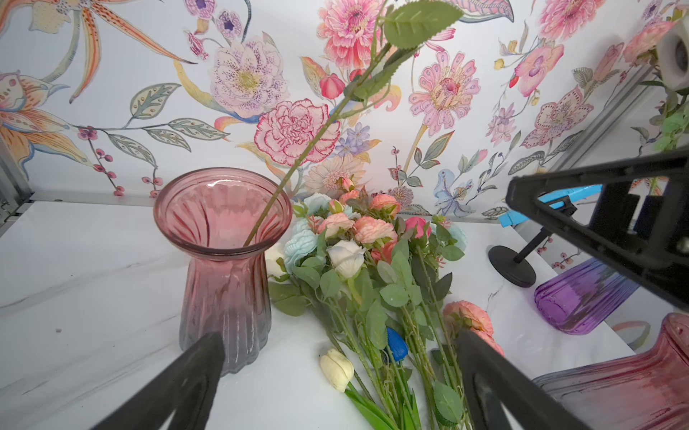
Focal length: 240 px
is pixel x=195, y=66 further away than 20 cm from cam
yes

